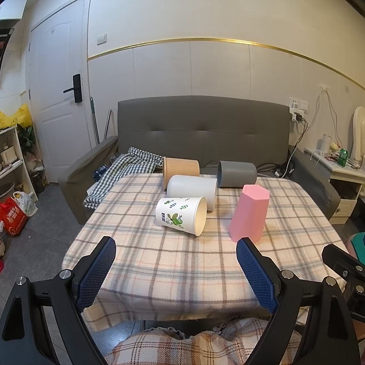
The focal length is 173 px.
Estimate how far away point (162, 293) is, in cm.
21.4
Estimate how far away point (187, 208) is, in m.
0.288
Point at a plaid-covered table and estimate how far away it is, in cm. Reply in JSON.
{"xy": [170, 270], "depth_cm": 25.1}
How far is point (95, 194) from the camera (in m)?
0.788
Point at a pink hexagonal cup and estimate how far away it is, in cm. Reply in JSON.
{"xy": [250, 216], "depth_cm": 26.1}
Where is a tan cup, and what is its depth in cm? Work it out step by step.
Position in the image: (181, 169)
Opposite edges: (163, 173), (199, 172)
Apparent span = √((199 − 163)² + (173 − 172)²) = 36 px
Physical span ≈ 8.9 cm
Distance from the camera = focal length × physical span ÷ apparent span = 173 × 8.9 ÷ 36 = 42.8 cm
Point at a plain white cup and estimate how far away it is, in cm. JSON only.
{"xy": [192, 191], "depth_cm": 34.8}
